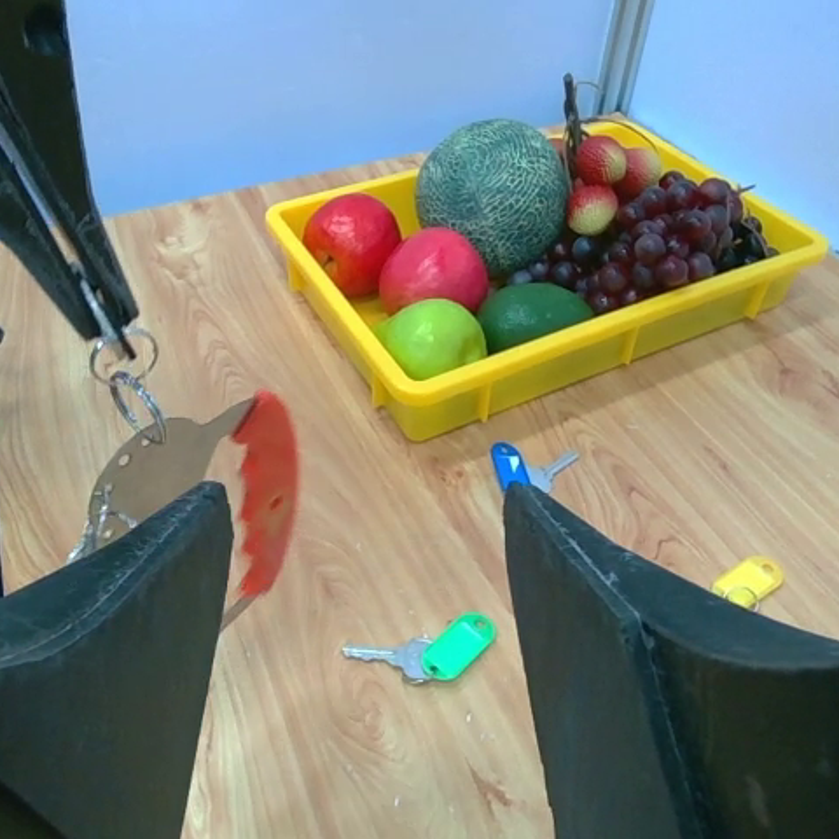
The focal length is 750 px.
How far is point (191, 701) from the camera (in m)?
0.117
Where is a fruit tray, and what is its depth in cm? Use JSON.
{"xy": [513, 376], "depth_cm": 49.4}
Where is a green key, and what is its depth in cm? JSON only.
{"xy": [465, 638], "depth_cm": 39.8}
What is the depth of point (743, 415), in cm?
52.4
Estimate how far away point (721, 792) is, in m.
0.061
